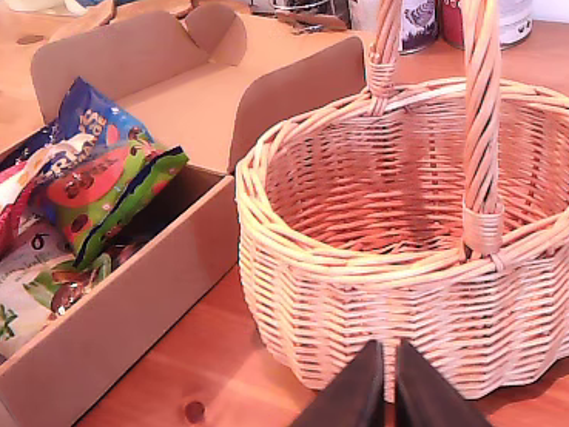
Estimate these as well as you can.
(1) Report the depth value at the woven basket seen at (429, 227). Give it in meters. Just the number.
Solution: 0.488
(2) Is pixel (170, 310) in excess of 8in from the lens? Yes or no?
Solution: yes
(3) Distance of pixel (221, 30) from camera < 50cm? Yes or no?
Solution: no
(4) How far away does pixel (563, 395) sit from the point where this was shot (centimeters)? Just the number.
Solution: 37.3
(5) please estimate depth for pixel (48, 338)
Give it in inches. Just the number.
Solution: 15.5
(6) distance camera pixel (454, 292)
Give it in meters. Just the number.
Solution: 0.319
